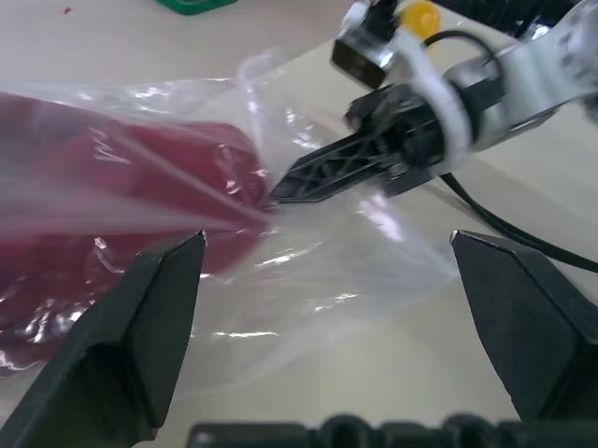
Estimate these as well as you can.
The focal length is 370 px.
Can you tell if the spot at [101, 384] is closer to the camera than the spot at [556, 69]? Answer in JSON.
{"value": true}
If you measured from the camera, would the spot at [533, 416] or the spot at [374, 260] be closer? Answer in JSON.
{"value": "spot at [533, 416]"}
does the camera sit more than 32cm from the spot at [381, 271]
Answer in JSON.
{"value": false}
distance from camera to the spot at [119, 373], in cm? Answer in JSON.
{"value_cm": 6.0}
